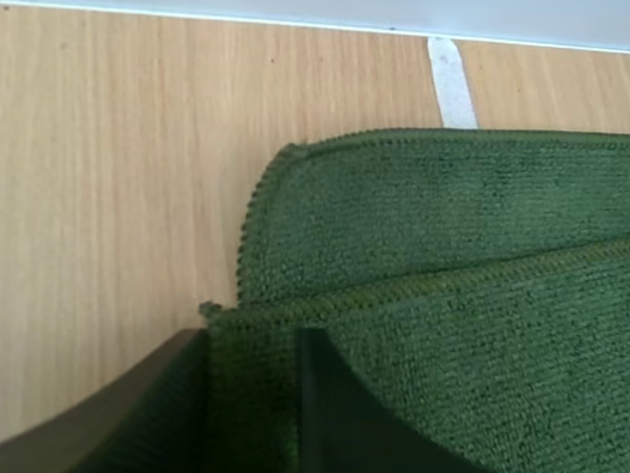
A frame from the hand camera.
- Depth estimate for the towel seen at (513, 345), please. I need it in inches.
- It's about 6 in away.
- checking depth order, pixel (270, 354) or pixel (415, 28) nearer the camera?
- I'd say pixel (270, 354).
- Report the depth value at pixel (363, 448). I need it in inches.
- Roughly 3 in.
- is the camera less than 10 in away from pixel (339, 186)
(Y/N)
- Y.
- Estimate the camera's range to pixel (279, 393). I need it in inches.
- Maybe 5 in.
